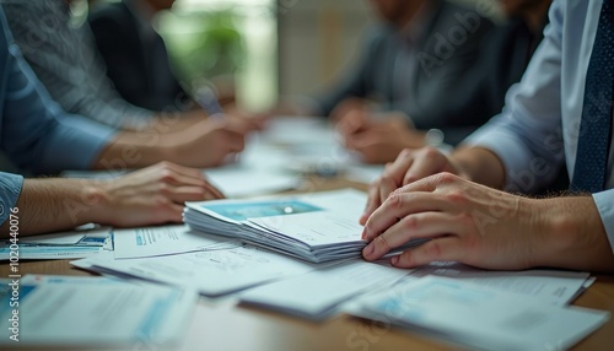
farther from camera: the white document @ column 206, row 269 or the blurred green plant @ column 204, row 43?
the blurred green plant
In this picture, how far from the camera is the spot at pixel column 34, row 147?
The depth is 125.8 cm.
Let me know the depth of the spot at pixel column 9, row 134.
Roughly 122.1 cm from the viewpoint.
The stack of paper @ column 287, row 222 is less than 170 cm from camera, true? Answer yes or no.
yes
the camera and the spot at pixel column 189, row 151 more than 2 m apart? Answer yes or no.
no
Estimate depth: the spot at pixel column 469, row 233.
I'd estimate 78.1 cm.
